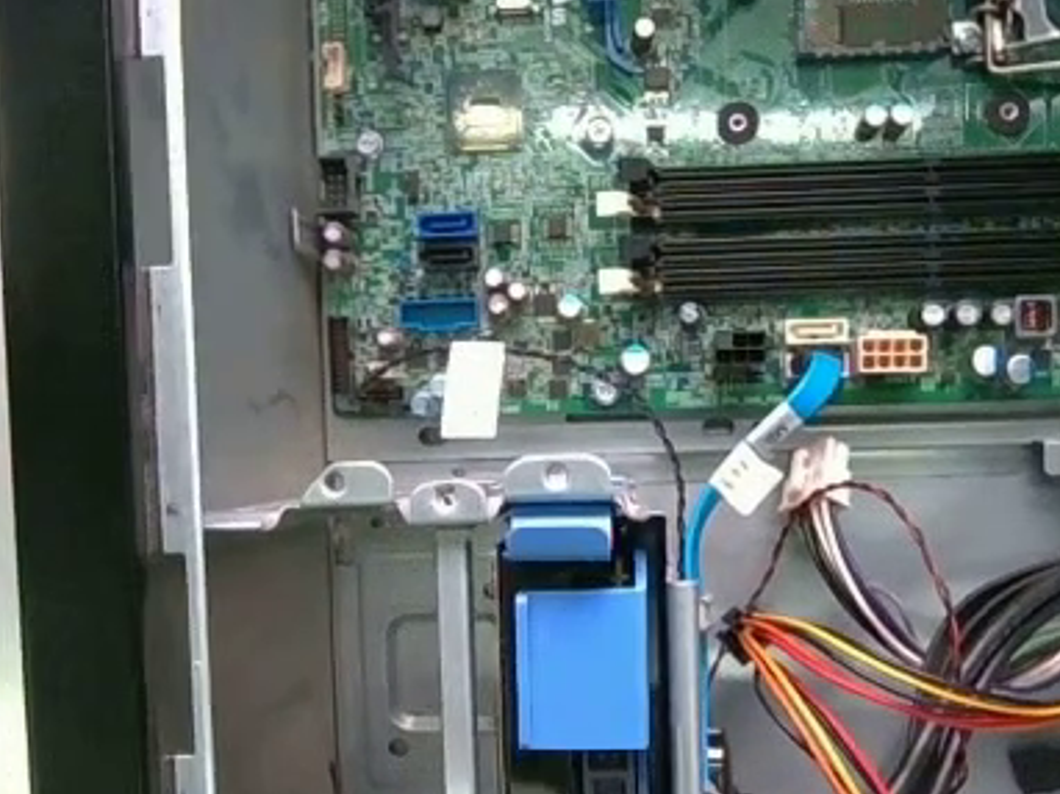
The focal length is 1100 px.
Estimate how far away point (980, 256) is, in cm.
30.4
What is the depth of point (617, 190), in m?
0.314
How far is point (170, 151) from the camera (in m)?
0.170
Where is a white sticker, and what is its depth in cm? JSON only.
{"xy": [475, 359], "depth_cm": 26.2}
